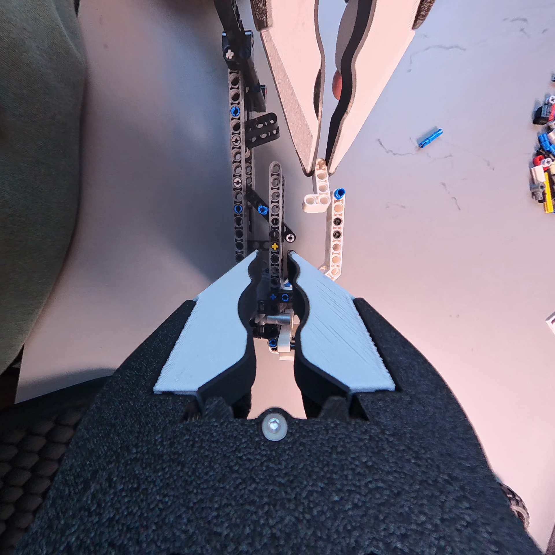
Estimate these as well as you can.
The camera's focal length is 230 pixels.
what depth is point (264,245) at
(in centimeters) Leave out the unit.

15.8

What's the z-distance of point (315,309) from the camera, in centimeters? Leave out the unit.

9.0

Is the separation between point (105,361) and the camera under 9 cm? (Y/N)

N

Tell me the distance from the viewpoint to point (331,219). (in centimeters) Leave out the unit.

14.6

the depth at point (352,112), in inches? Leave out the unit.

4.5

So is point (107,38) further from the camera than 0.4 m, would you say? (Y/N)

N

